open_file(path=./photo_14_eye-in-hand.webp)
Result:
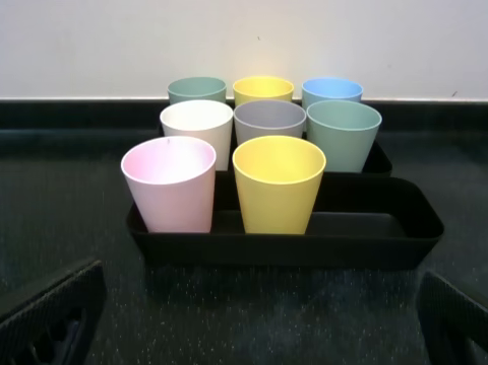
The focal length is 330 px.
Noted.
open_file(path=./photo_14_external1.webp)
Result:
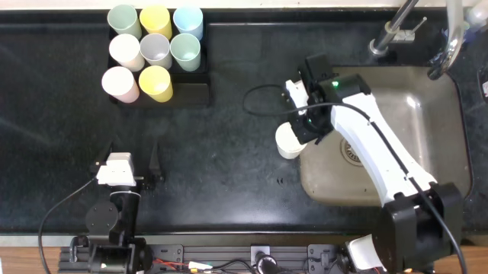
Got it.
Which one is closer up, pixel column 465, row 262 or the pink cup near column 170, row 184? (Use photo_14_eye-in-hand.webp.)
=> The pink cup near column 170, row 184.
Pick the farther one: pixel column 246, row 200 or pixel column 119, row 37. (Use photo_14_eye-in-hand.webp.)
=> Pixel column 119, row 37.
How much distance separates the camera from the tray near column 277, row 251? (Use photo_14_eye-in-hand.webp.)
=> ~0.269 m.
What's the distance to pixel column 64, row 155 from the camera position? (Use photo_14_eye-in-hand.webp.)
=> ~0.462 m.
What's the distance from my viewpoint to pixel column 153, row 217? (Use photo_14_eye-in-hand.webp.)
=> ~0.276 m.
